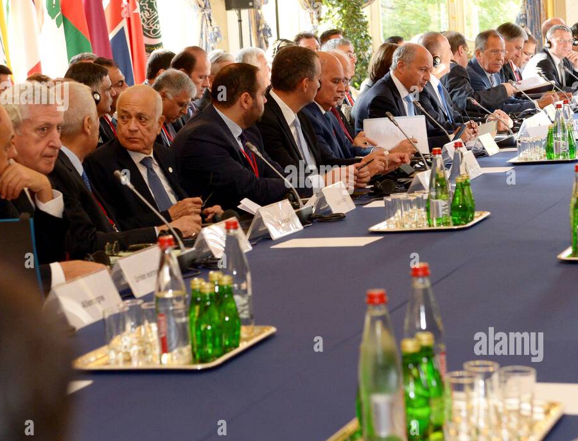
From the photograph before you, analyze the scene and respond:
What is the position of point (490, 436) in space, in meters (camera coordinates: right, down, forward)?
(0.28, 0.30, 1.38)

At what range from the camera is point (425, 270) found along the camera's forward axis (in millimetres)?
1542

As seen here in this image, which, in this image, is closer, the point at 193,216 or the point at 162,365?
the point at 162,365

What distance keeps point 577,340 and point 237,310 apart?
0.68m

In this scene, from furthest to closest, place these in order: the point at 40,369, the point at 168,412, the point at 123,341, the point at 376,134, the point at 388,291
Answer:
the point at 376,134 > the point at 388,291 > the point at 123,341 > the point at 168,412 > the point at 40,369

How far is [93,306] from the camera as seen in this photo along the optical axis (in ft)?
7.64

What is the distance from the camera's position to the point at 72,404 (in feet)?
2.07

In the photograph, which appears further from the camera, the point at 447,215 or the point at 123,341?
the point at 447,215

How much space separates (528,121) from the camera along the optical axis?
232 inches

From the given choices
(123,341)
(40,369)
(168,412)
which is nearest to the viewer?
(40,369)

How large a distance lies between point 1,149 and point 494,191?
2080 mm

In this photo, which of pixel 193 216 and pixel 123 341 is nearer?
pixel 123 341

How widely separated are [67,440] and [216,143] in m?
3.70

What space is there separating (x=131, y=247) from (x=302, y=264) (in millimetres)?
548

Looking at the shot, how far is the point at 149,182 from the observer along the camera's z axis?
13.1 ft

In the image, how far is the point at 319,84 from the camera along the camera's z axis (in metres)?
5.24

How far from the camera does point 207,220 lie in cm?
384

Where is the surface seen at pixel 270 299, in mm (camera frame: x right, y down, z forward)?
(-46, 197, 2529)

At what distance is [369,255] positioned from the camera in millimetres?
2992

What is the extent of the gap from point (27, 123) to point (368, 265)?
125 cm

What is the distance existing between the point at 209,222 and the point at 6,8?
4139mm

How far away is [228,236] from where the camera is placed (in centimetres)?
217

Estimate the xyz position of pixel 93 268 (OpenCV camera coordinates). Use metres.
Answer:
(-0.52, 0.13, 2.70)
